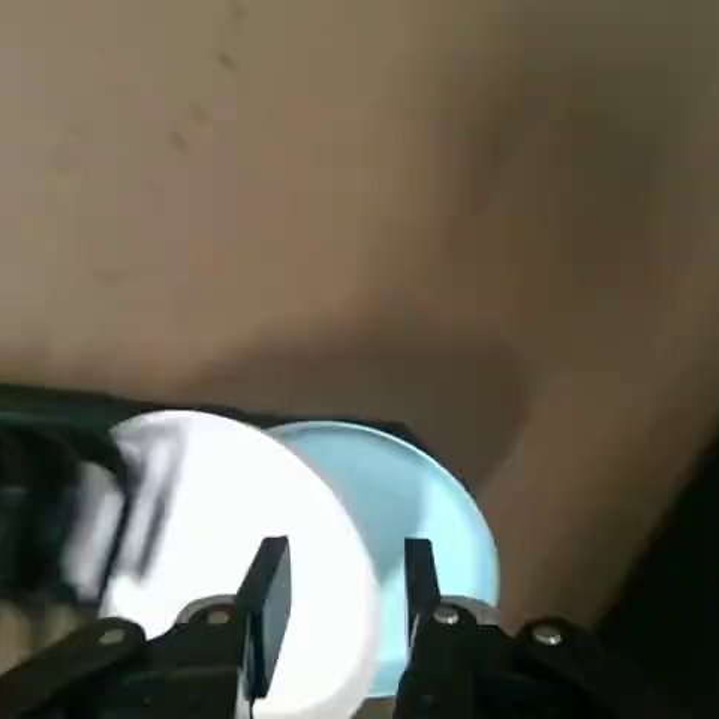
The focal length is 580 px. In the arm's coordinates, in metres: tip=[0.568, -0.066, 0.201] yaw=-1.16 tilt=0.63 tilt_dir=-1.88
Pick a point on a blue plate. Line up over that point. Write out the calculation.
Blue plate: at (399, 495)
Where the gripper would land: (183, 304)
Offset right in the picture ≈ 0.091 m
Offset up in the picture ≈ -0.117 m
Picture right, in the arm's axes = (cos(yaw), sin(yaw)) = (cos(-1.16), sin(-1.16)) = (0.399, -0.917)
Picture up, in the arm's axes = (-sin(yaw), cos(yaw)) = (0.917, 0.399)
Move = offset right × picture right + offset up × picture up = 0.091 × (0.399, -0.917) + (-0.117) × (0.917, 0.399) = (-0.071, -0.130) m
Goal = tip + move = (0.568, -0.066) + (-0.071, -0.130) = (0.497, -0.196) m
Length of the move = √((-0.071)² + (-0.130)²) = 0.148 m
Lined up to begin with (within 0.02 m)? 0.148 ≥ 0.02, so no
